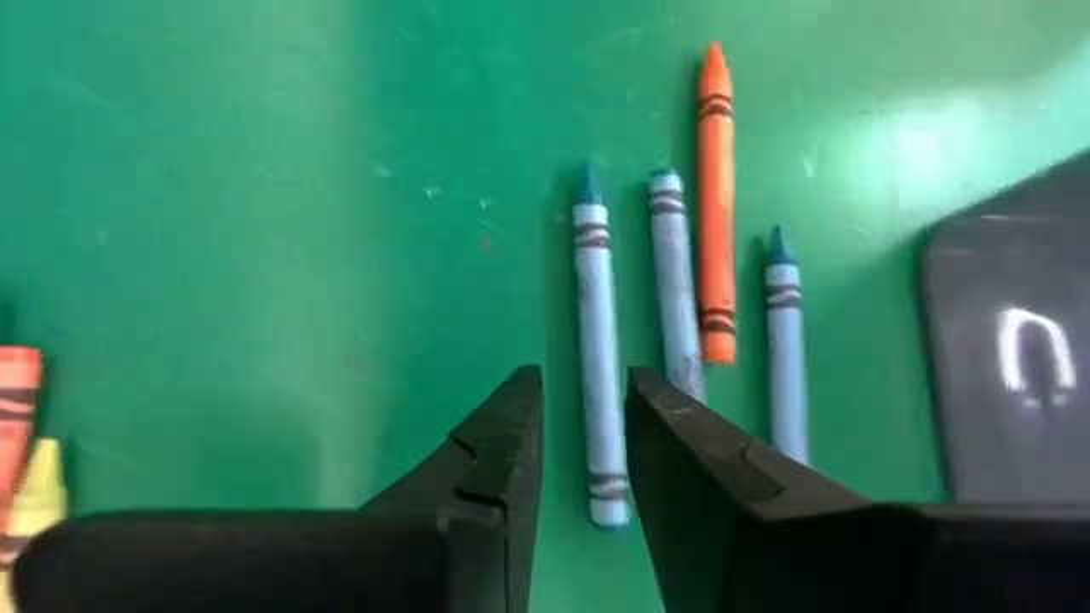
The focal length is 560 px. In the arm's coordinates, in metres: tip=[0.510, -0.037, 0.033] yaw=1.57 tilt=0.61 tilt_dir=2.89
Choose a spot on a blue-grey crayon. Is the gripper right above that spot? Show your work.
Blue-grey crayon: at (603, 418)
Going straight down, the gripper lands at: (563, 402)
Gap right in the image: about 0.008 m
Gap up in the image: about -0.004 m
Image right, in the arm's axes = (cos(yaw), sin(yaw)) = (cos(1.57), sin(1.57)) = (0.001, 1.000)
Image up, in the arm's axes = (-sin(yaw), cos(yaw)) = (-1.000, 0.001)
Move = gap right * image right + gap up * image up = 0.008 * (0.001, 1.000) + (-0.004) * (-1.000, 0.001) = (0.004, 0.008) m
Goal = tip + move = (0.510, -0.037) + (0.004, 0.008) = (0.514, -0.029) m
Length of the move = sqrt(0.004^2 + 0.008^2) = 0.009 m
Lined up (within 0.02 m)? 0.009 < 0.02, so yes
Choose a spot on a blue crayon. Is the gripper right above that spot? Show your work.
Blue crayon: at (665, 184)
Going straight down, the gripper lands at: (563, 402)
Gap right in the image: about 0.026 m
Gap up in the image: about 0.057 m
Image right, in the arm's axes = (cos(yaw), sin(yaw)) = (cos(1.57), sin(1.57)) = (0.001, 1.000)
Image up, in the arm's axes = (-sin(yaw), cos(yaw)) = (-1.000, 0.001)
Move = gap right * image right + gap up * image up = 0.026 * (0.001, 1.000) + 0.057 * (-1.000, 0.001) = (-0.057, 0.026) m
Goal = tip + move = (0.510, -0.037) + (-0.057, 0.026) = (0.453, -0.011) m
Length of the move = sqrt((-0.057)^2 + 0.026^2) = 0.063 m
Lined up (within 0.02 m)? 0.063 >= 0.02, so no
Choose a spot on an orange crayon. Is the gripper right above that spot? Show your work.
Orange crayon: at (717, 91)
Going straight down, the gripper lands at: (563, 402)
Gap right in the image: about 0.043 m
Gap up in the image: about 0.086 m
Image right, in the arm's axes = (cos(yaw), sin(yaw)) = (cos(1.57), sin(1.57)) = (0.001, 1.000)
Image up, in the arm's axes = (-sin(yaw), cos(yaw)) = (-1.000, 0.001)
Move = gap right * image right + gap up * image up = 0.043 * (0.001, 1.000) + 0.086 * (-1.000, 0.001) = (-0.086, 0.043) m
Goal = tip + move = (0.510, -0.037) + (-0.086, 0.043) = (0.424, 0.006) m
Length of the move = sqrt((-0.086)^2 + 0.043^2) = 0.096 m
Lined up (within 0.02 m)? 0.096 >= 0.02, so no
